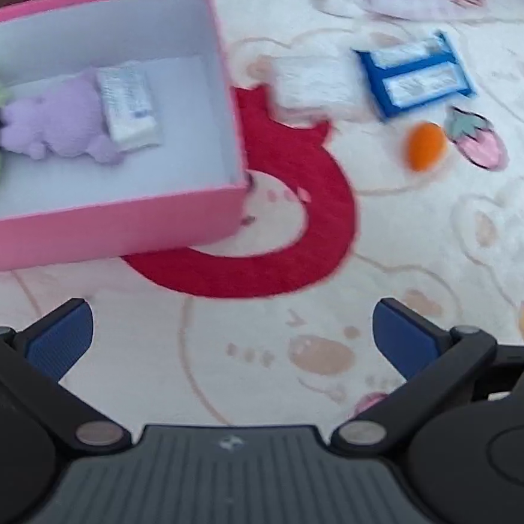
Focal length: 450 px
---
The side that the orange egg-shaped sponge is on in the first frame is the right.
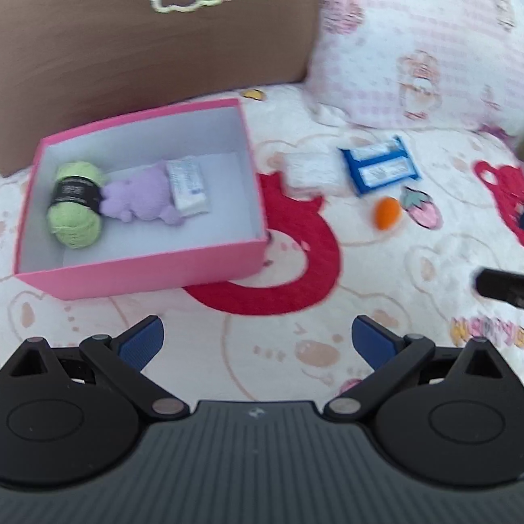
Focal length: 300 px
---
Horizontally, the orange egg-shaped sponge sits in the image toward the right.
